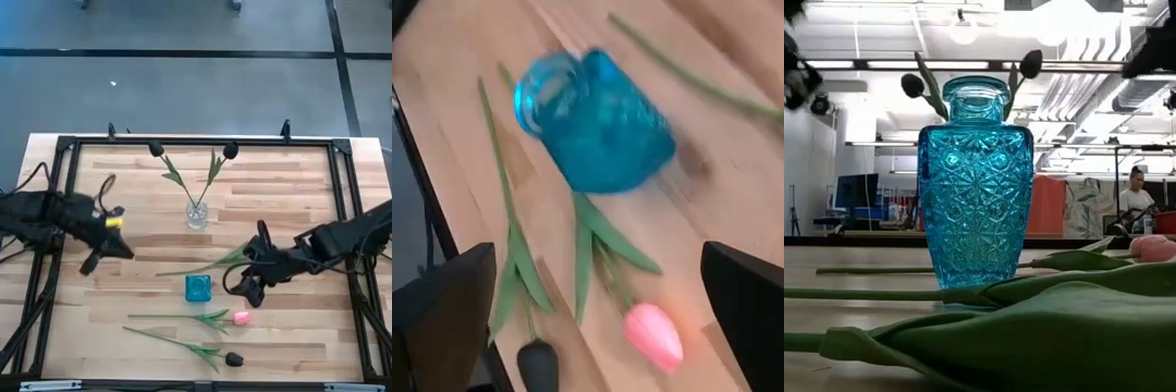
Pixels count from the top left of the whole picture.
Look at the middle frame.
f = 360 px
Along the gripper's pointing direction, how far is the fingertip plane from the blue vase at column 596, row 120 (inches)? 3.7in
